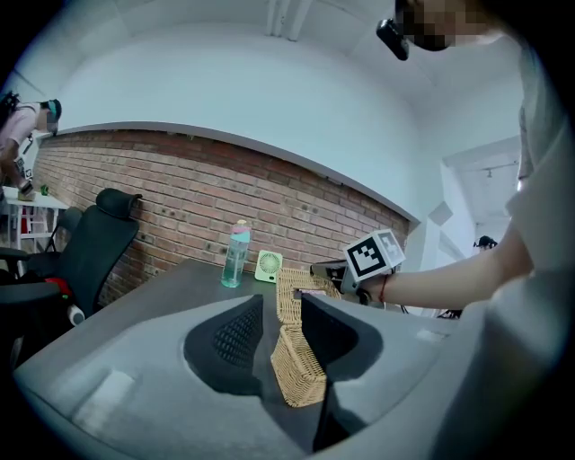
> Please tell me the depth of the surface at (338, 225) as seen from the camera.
roughly 34.5 in
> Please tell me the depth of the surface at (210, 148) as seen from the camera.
roughly 26.1 in
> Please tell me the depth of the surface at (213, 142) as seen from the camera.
roughly 26.2 in
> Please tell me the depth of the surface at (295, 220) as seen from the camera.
roughly 31.5 in
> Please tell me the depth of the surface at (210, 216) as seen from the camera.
roughly 26.8 in
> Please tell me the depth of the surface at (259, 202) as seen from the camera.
roughly 29.3 in
